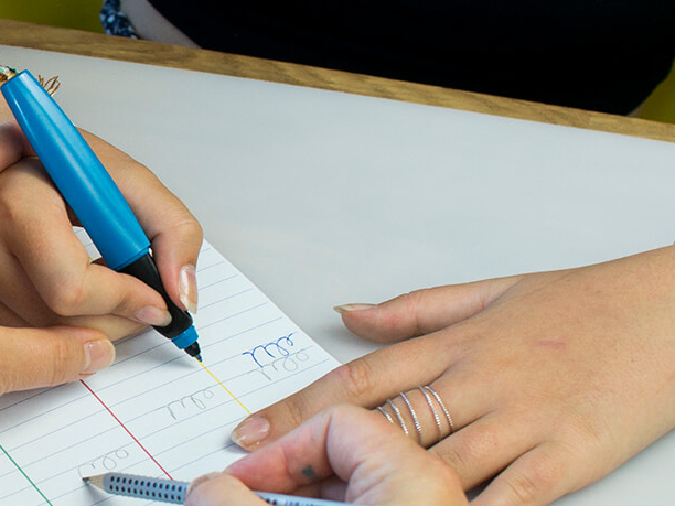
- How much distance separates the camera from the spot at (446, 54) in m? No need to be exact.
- 0.75 m
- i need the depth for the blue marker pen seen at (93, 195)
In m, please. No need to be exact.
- 0.53 m
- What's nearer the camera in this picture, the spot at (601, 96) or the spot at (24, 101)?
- the spot at (24, 101)
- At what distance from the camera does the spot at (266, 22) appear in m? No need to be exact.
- 0.76 m
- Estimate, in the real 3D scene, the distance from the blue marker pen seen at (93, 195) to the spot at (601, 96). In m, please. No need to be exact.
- 0.36 m
